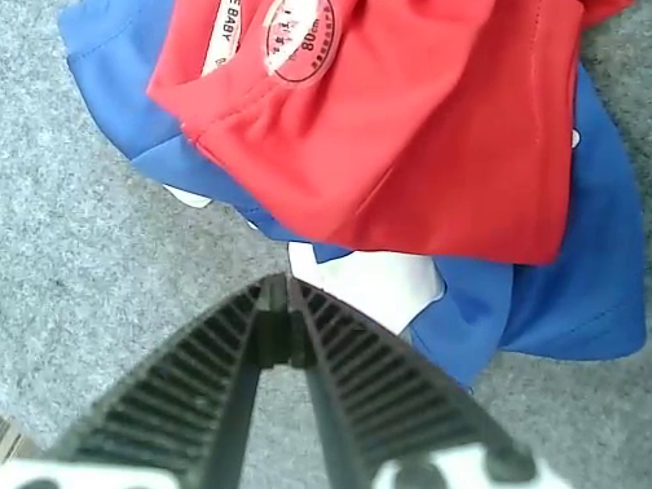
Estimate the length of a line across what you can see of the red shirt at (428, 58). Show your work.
Actual span: about 15.1 cm
Edge pixels: (169, 36), (573, 71)
Apparent span = sqrt((573 - 169)^2 + (71 - 36)^2) = 406 px
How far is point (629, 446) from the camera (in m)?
0.255
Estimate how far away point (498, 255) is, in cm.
21.3
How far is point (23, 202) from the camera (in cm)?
32.3
